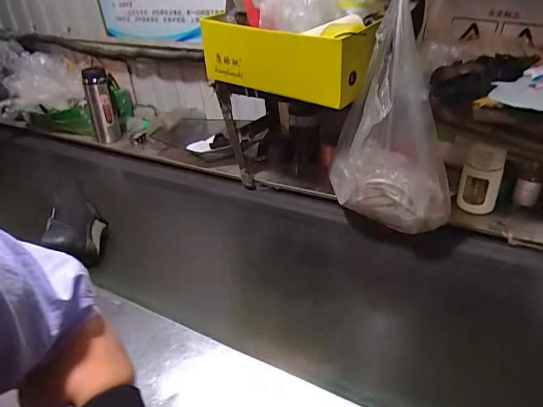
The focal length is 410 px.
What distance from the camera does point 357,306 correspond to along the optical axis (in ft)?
2.540

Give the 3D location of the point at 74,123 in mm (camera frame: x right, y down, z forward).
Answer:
(-638, -260, 1355)

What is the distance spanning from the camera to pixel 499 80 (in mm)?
729

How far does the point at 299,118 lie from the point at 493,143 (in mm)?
462

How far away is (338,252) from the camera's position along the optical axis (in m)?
0.840

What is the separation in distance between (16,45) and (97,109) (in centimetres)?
38.5

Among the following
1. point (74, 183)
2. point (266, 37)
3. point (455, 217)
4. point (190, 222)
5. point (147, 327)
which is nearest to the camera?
point (147, 327)

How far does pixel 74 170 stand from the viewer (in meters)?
1.316

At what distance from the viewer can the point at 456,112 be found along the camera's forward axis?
725mm

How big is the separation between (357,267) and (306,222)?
0.177 metres

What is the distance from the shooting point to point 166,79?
4.370ft

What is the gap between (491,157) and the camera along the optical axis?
0.857 meters

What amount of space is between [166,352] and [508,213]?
0.770 m

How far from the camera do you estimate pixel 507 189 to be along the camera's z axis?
3.093 ft

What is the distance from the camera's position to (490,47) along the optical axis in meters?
0.831

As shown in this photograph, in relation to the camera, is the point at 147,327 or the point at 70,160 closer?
the point at 147,327

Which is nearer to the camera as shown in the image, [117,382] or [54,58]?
[117,382]

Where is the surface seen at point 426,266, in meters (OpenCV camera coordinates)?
(0.298, 0.120, 0.790)

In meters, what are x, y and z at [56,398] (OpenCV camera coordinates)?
(-0.152, 0.138, 0.297)

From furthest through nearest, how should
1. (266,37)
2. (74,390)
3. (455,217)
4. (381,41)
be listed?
1. (455,217)
2. (266,37)
3. (381,41)
4. (74,390)

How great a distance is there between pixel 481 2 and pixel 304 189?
54.7 centimetres

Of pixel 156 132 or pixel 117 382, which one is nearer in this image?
pixel 117 382

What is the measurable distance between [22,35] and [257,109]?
3.363ft
